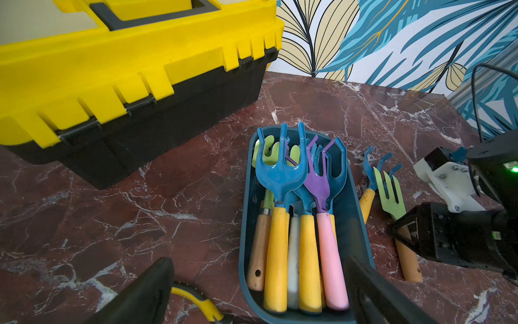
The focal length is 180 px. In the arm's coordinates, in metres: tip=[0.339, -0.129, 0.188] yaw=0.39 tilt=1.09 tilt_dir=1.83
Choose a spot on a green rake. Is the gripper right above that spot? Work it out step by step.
Green rake: at (390, 193)
Going straight down, the gripper lands at: (227, 282)
Offset right in the image ≈ 0.291 m
Offset up in the image ≈ 0.134 m
Image right, in the arm's axes = (cos(yaw), sin(yaw)) = (cos(0.39), sin(0.39)) = (0.925, 0.380)
Image up, in the arm's axes = (-sin(yaw), cos(yaw)) = (-0.380, 0.925)
Move = offset right × image right + offset up × image up = 0.291 × (0.925, 0.380) + 0.134 × (-0.380, 0.925) = (0.218, 0.235) m
Goal = tip + move = (0.339, -0.129) + (0.218, 0.235) = (0.557, 0.106) m
Distance to move = √(0.218² + 0.235²) = 0.321 m
Lined up (within 0.02 m)? 0.321 ≥ 0.02, so no
